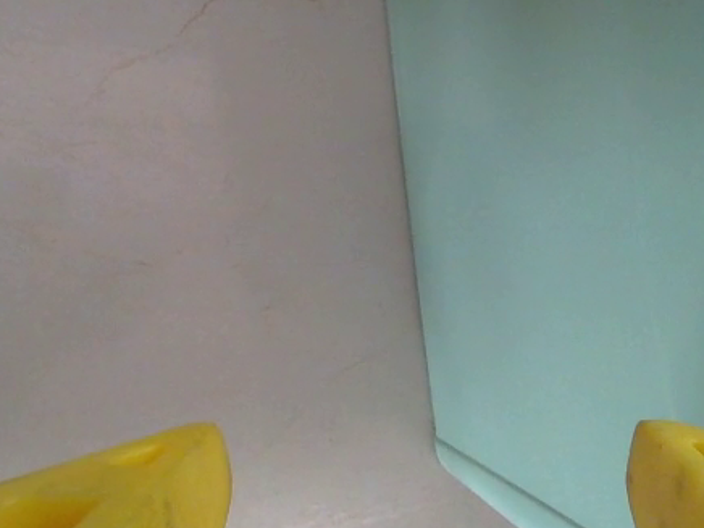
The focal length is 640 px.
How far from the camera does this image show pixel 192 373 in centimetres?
25.7

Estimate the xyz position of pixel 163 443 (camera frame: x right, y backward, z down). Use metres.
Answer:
(-0.025, -0.088, 0.024)

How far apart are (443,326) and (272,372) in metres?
0.074

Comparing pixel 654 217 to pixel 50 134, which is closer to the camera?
pixel 654 217

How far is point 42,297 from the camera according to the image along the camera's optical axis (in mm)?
232

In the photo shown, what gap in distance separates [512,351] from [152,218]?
0.462ft

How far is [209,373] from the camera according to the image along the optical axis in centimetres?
26.0

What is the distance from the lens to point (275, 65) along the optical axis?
26.0 cm

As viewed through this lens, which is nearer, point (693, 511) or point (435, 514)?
point (693, 511)

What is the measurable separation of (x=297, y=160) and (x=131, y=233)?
0.234 feet

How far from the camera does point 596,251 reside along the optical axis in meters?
0.166

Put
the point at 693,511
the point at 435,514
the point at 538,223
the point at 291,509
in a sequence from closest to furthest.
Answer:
the point at 693,511 → the point at 538,223 → the point at 291,509 → the point at 435,514

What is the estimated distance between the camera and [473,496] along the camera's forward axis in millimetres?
323

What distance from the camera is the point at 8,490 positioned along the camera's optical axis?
7.8 cm

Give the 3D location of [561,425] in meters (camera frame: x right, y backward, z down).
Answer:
(0.065, -0.196, 0.050)

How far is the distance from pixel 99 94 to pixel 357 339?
143 millimetres

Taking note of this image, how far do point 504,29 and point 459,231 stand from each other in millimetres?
80

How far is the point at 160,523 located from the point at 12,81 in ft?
0.636

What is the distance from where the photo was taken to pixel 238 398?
266 millimetres

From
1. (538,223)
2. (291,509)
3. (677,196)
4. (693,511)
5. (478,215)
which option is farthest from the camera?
(291,509)

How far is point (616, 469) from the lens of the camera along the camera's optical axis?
0.175 meters

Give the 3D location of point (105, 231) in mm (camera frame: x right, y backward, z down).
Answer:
(-88, -239, -12)

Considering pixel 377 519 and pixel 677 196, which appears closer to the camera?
pixel 677 196
